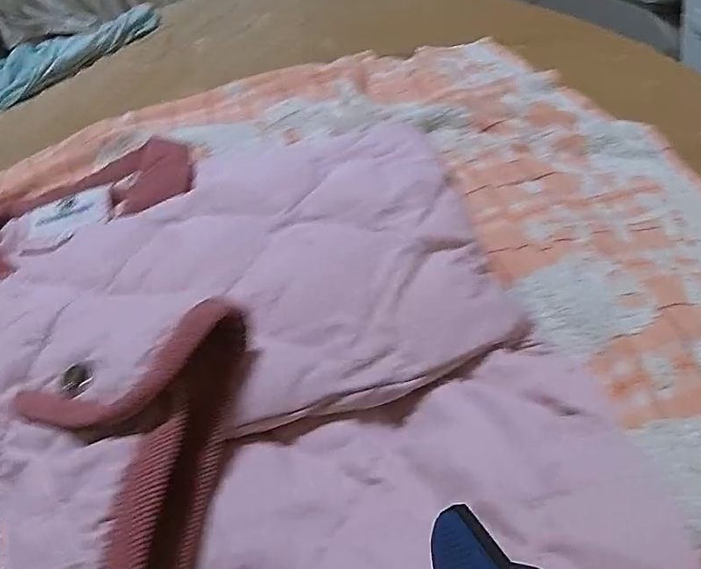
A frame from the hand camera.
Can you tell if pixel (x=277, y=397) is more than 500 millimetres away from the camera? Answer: no
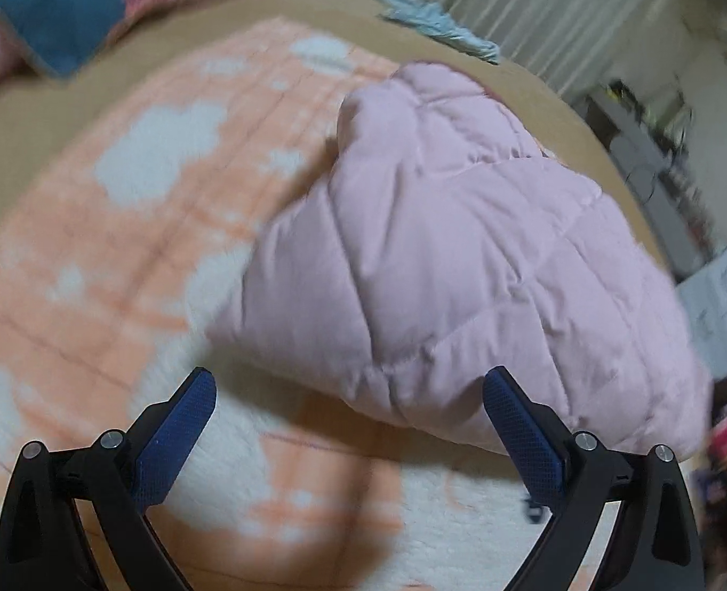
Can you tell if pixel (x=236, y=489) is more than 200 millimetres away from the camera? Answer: no
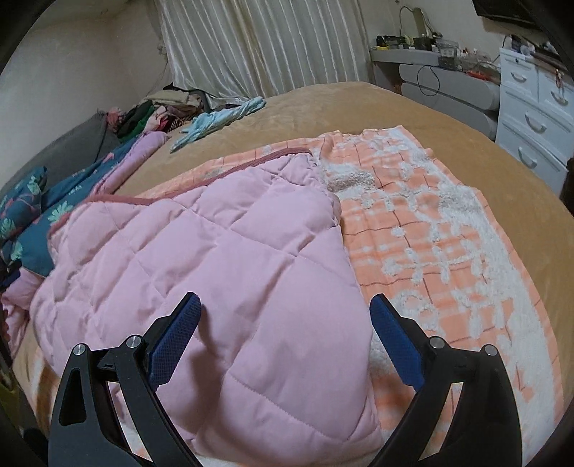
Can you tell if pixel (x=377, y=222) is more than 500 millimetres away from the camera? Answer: no
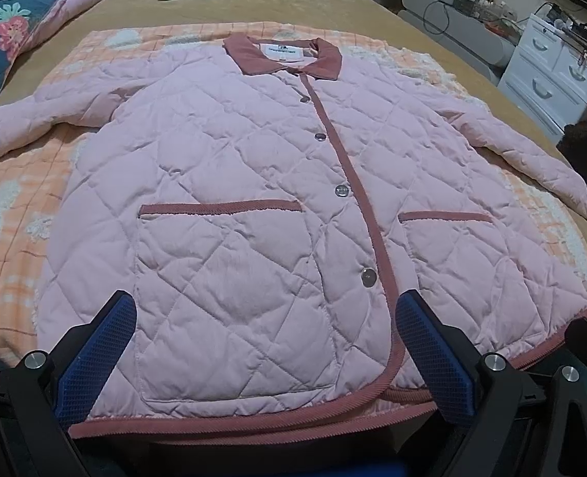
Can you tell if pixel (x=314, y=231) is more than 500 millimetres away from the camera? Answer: no
